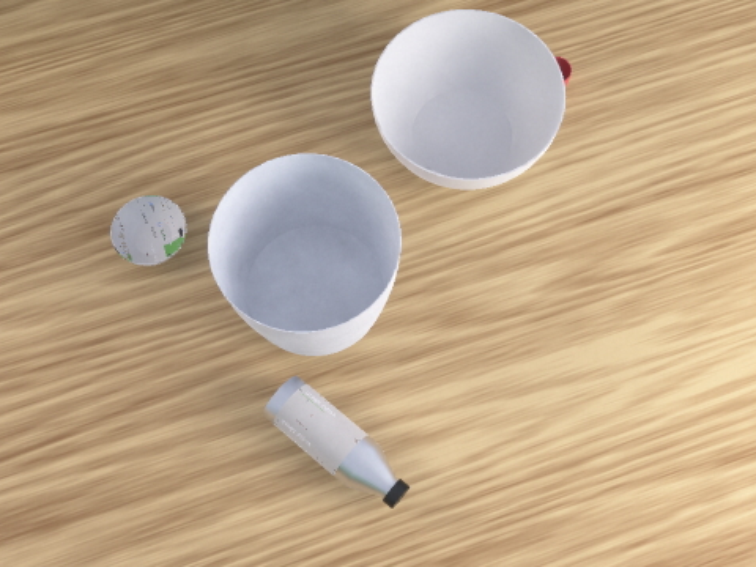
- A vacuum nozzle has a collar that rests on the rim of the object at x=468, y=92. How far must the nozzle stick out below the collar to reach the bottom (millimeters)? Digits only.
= 98
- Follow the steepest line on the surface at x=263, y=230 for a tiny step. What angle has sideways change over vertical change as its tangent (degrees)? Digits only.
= 10
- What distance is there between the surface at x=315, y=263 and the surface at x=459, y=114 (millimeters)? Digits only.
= 261
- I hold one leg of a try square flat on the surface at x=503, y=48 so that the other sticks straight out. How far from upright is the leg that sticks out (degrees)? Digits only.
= 67
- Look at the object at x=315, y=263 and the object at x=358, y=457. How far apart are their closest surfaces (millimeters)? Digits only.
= 26
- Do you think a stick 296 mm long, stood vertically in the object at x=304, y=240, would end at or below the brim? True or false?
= false
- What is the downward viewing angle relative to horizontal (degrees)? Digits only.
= 70
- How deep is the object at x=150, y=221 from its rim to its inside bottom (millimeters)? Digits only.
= 22
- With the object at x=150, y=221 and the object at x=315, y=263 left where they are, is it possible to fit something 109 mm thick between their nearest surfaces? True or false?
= false
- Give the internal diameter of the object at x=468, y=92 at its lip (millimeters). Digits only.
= 215
